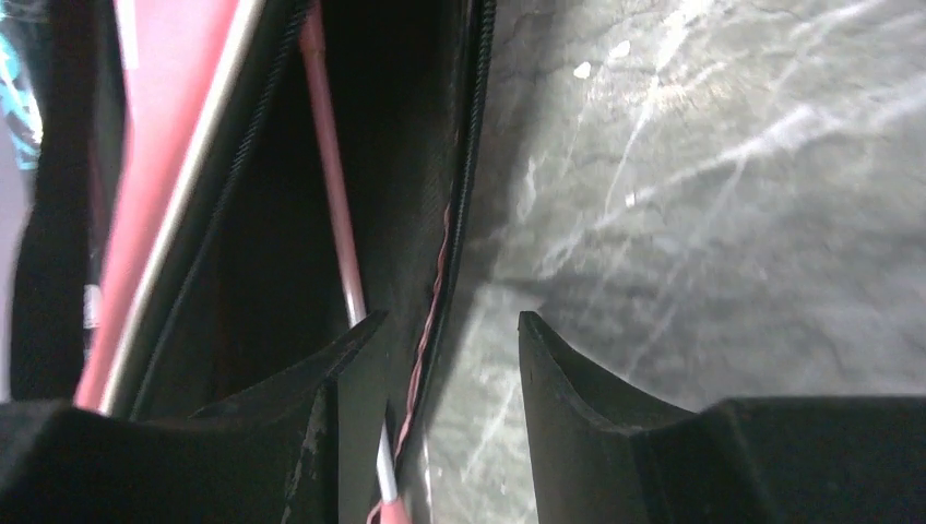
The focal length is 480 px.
(1) Should the TCP slide left or right to align with the bag seen at <249, 393>?
[A] right
[B] left
Solution: [B]
